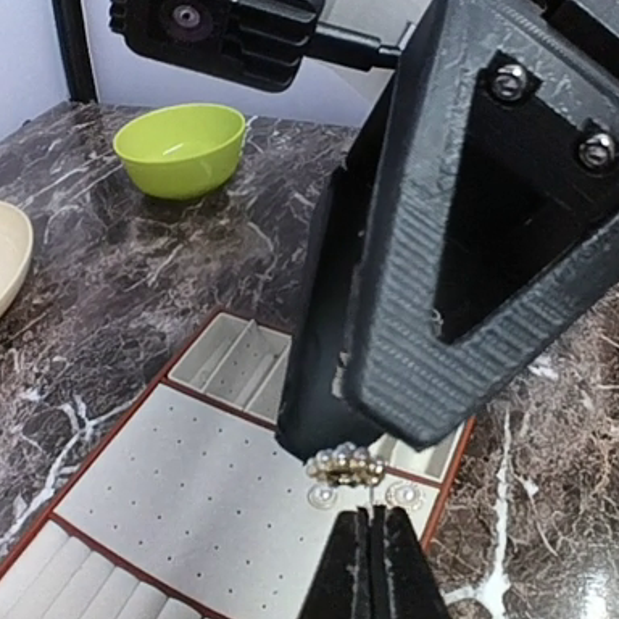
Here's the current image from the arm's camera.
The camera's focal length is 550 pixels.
the green bowl real width = 10 centimetres
depth of the green bowl = 40 centimetres
